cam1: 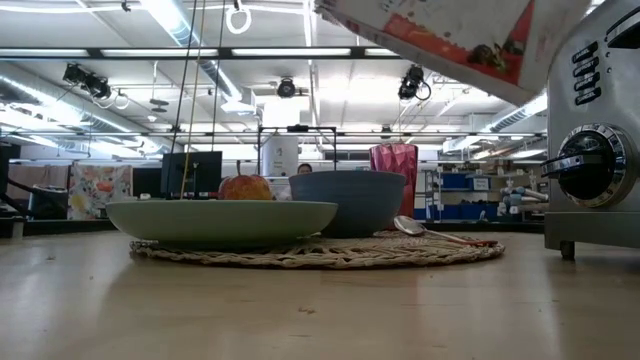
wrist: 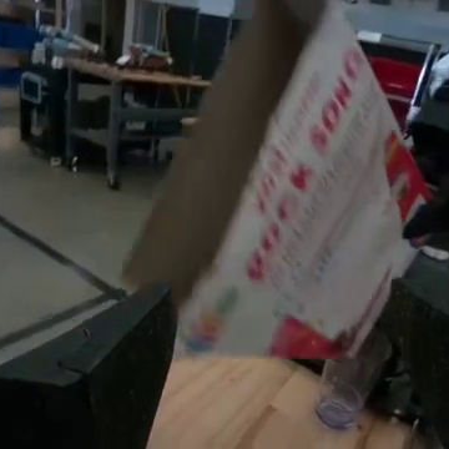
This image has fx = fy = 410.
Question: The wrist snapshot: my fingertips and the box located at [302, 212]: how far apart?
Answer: 0.131 meters

